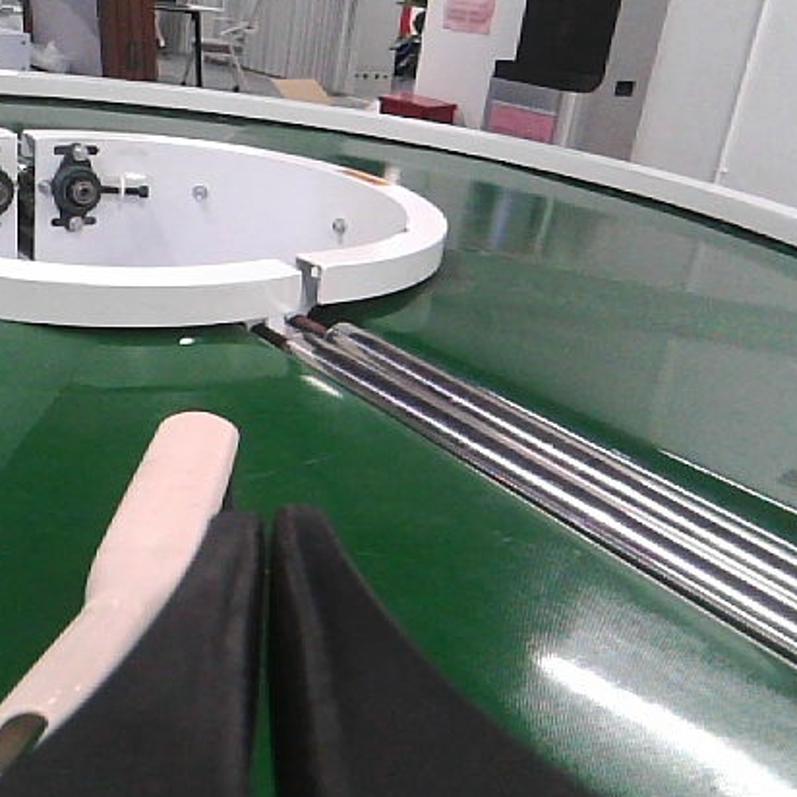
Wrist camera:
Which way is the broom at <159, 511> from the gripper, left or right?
Going by the photo, left.

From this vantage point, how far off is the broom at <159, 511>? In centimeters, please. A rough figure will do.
Its depth is about 36 cm.

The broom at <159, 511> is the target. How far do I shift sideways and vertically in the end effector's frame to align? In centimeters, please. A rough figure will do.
Move the gripper 4 cm to the left and 12 cm down.

